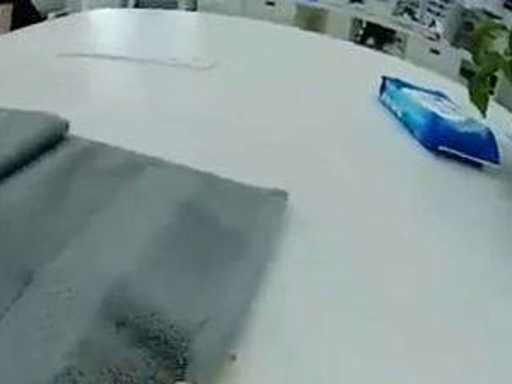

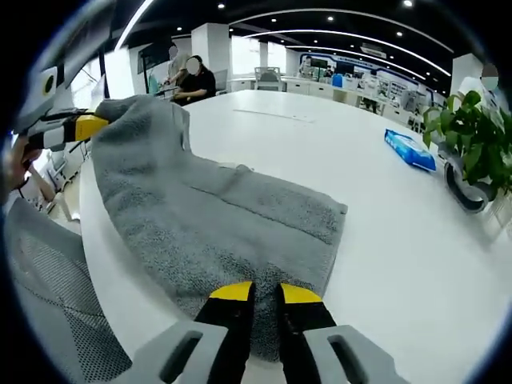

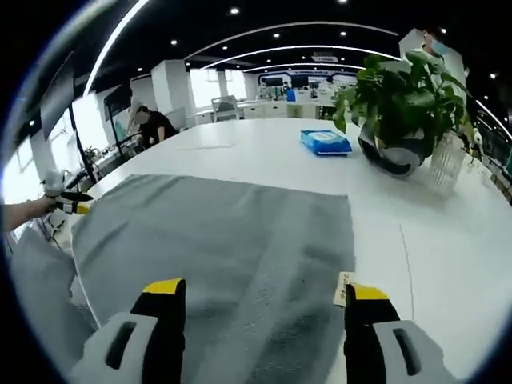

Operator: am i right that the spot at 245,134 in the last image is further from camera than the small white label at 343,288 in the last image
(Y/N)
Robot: Y
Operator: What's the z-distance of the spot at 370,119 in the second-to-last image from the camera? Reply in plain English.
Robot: About 22.6 in.
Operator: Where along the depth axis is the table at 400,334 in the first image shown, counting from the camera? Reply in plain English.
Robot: It's 6.3 in away.
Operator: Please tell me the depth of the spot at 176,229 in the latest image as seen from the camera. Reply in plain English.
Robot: Approximately 9.2 in.
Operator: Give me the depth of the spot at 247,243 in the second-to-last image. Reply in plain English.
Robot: It's roughly 5.5 in from the lens.
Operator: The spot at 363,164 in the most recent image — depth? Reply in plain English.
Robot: About 14.0 in.
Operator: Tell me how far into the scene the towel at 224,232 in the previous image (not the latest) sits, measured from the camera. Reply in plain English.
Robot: Roughly 5.9 in from the viewpoint.
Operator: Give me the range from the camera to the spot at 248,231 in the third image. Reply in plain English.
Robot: Approximately 8.7 in.
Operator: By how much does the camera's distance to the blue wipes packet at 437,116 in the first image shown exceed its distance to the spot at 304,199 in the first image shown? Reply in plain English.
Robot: Depth difference is 4.8 in.
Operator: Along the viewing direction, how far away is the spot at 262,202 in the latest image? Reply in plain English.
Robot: The depth is 10.6 in.
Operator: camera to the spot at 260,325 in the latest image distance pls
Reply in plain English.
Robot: Maybe 4.7 in.
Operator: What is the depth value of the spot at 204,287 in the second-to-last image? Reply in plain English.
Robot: Its depth is about 4.3 in.
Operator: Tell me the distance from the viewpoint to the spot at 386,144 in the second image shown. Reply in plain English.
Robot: Looks like 14.5 in.
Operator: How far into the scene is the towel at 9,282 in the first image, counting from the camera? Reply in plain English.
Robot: Its depth is about 5.2 in.
